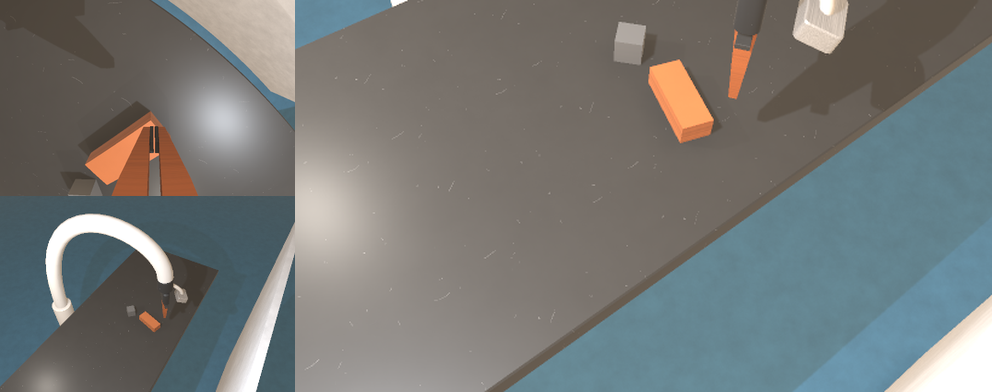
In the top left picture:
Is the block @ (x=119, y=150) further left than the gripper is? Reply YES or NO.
YES
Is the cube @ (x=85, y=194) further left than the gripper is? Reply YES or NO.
YES
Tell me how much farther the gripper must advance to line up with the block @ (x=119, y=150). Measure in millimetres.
Around 51 millimetres
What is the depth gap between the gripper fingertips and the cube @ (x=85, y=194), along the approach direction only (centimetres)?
Around 4.2 centimetres
